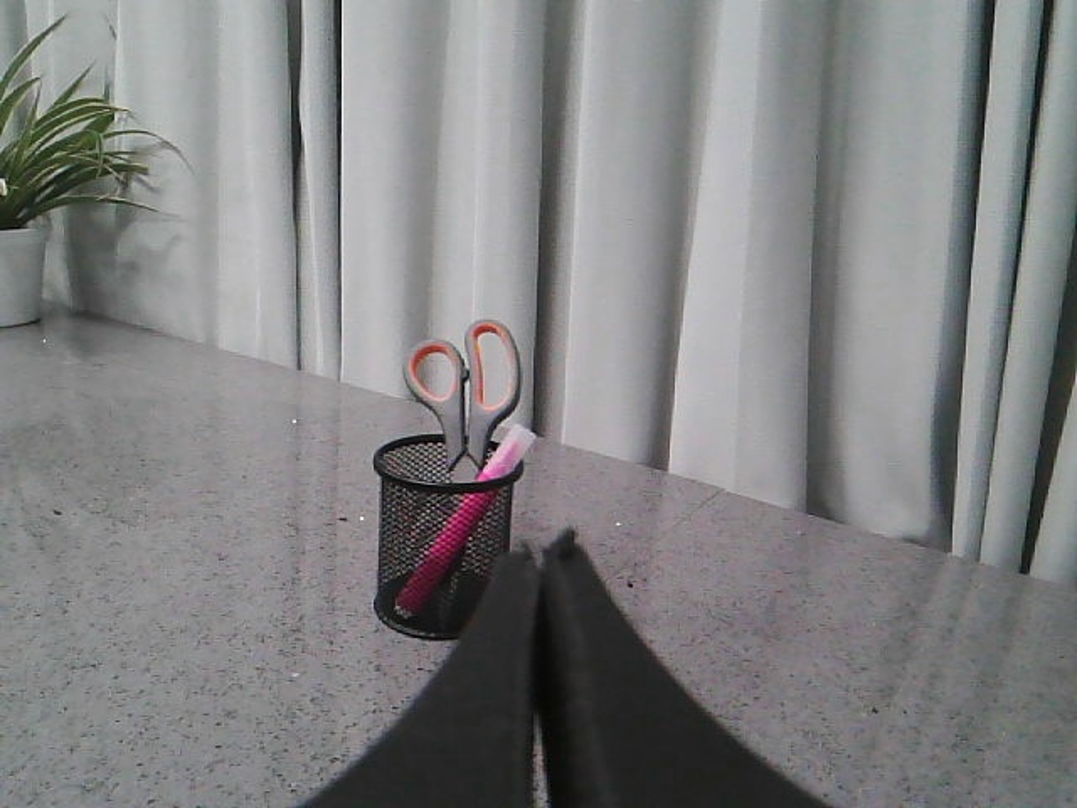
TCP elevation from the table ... 211 millimeters
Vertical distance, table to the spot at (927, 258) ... 224 millimeters
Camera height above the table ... 272 millimeters
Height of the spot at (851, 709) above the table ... 0 millimeters
